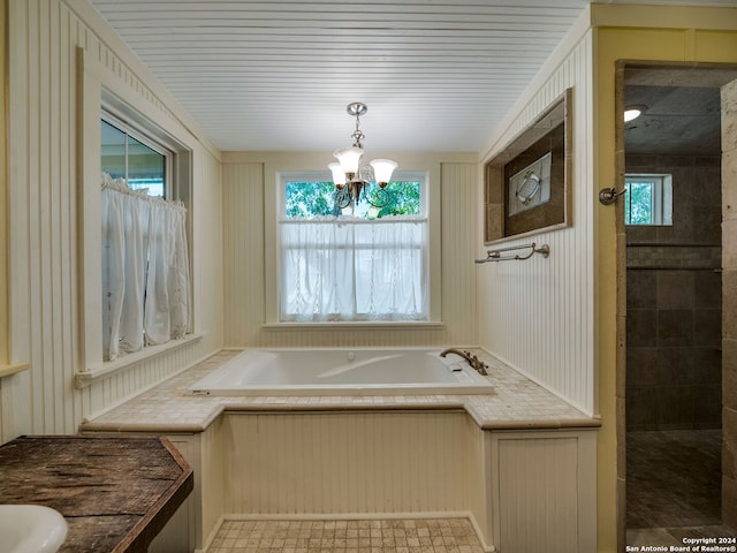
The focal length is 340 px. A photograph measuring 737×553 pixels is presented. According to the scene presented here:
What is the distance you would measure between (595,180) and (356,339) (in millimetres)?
2042

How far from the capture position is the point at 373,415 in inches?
65.6

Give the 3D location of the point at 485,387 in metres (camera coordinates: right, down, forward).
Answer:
(0.62, 0.59, 1.78)

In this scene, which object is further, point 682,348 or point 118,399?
point 682,348

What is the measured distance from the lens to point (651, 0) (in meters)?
1.40

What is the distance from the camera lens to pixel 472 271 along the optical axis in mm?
2918

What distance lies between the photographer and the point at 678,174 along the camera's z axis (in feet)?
8.95

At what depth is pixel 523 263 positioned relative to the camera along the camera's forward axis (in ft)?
6.81

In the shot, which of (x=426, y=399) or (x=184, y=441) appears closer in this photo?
(x=184, y=441)

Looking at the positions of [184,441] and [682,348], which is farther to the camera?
[682,348]

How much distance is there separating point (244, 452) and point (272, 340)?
1.29 m

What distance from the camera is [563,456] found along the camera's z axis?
144 cm

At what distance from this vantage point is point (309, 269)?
289 centimetres

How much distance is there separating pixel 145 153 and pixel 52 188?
0.91 meters

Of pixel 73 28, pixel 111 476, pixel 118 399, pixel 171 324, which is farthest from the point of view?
pixel 171 324

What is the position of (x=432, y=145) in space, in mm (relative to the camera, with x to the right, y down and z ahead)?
(523, -1069, 2748)

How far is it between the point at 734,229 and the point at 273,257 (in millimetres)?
2787

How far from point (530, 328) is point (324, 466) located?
137cm

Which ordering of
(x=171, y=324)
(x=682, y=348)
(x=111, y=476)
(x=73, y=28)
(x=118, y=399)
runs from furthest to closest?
(x=682, y=348), (x=171, y=324), (x=118, y=399), (x=73, y=28), (x=111, y=476)

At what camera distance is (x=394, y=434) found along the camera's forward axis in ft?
5.46

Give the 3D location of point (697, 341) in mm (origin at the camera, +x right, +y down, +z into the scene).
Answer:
(2645, 524, 2703)

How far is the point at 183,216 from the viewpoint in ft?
7.31

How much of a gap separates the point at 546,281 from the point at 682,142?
6.20ft
